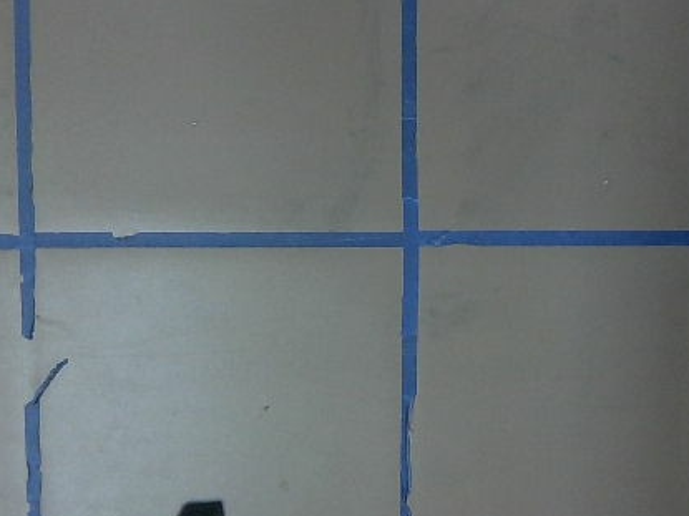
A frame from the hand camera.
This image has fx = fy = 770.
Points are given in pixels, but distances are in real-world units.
Any idea how far pixel (40, 105) is from pixel (125, 427)? Spell it out.
Twenty-one centimetres
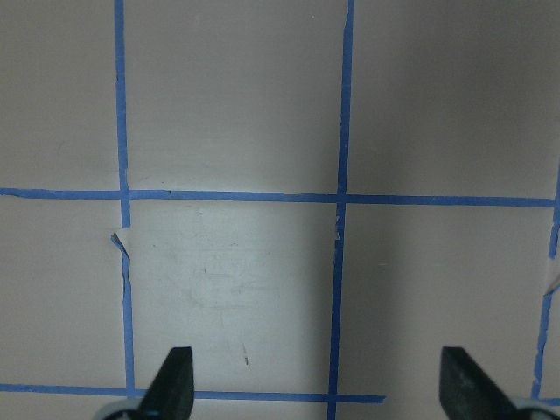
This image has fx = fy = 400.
Any idea how far pixel (520, 171) is from pixel (485, 337)? Spell it out.
Twenty centimetres
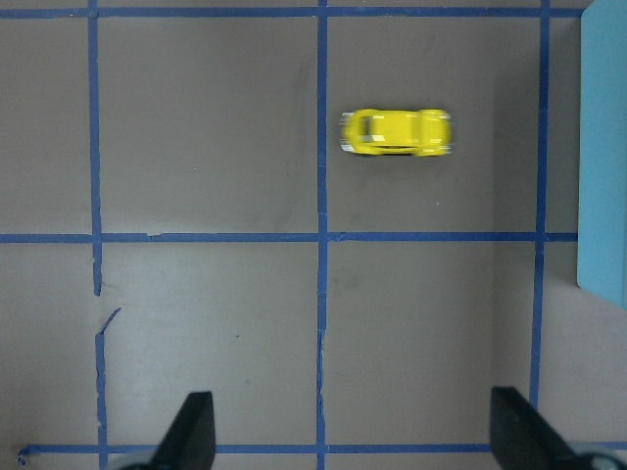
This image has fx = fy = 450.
Any idea how far pixel (339, 215) is from pixel (266, 101)? Spell it out.
Fifteen centimetres
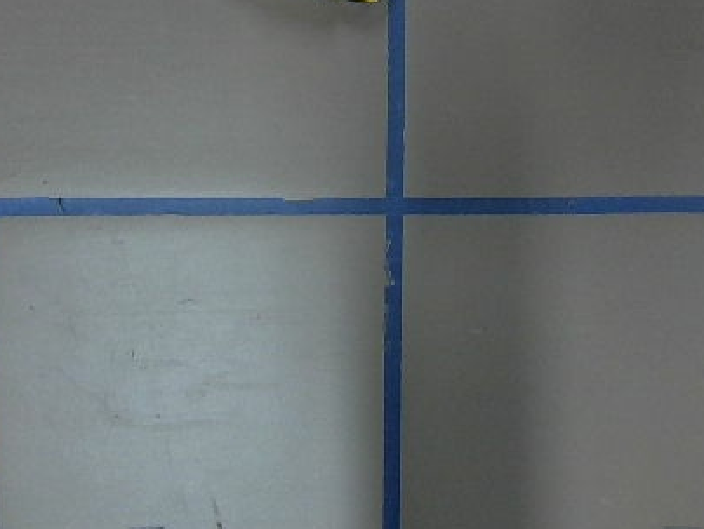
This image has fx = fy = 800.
Any idea how far pixel (492, 239) is from pixel (273, 468)? Spell it out.
Nineteen centimetres
